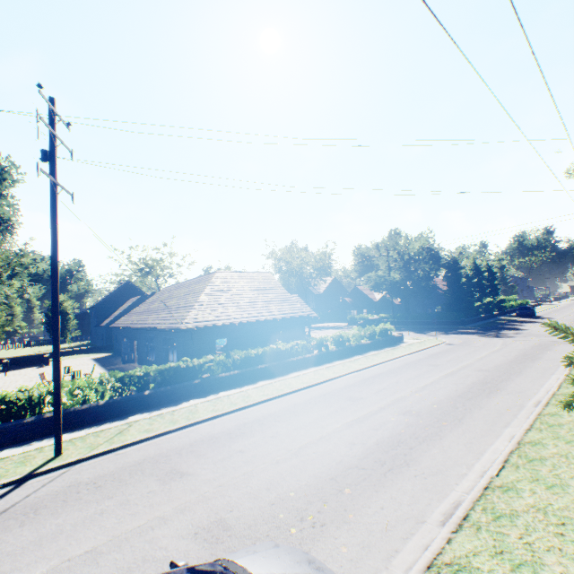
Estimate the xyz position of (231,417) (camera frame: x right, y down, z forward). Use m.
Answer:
(-2.25, 5.31, 11.69)

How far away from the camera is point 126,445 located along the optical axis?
9.70 metres

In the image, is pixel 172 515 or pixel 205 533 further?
pixel 172 515

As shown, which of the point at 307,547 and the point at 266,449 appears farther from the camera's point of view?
the point at 266,449

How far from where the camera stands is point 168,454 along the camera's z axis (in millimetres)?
8969

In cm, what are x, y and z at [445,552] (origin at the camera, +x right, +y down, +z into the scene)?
(260, 436, 471)

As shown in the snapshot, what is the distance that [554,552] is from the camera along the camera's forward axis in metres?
4.58

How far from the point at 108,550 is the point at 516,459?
925 cm

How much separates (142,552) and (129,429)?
6.60 m

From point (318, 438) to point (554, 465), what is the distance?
591cm

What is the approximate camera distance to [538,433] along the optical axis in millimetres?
8344

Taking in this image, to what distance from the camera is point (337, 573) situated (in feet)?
15.1

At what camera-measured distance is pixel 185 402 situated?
45.3 ft

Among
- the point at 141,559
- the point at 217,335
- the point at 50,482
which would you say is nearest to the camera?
the point at 141,559

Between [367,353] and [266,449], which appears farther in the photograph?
[367,353]

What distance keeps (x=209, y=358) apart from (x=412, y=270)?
39792 mm

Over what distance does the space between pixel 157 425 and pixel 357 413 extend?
306 inches

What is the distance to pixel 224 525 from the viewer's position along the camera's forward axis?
5.81 metres

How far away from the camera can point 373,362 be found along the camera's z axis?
19.4 meters

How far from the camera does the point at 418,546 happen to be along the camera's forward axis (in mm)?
5004

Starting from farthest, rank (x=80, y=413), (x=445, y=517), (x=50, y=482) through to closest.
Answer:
(x=80, y=413), (x=50, y=482), (x=445, y=517)

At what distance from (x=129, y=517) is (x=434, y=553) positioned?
20.0ft

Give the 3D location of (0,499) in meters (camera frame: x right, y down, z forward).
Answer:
(-7.27, 5.38, 7.28)
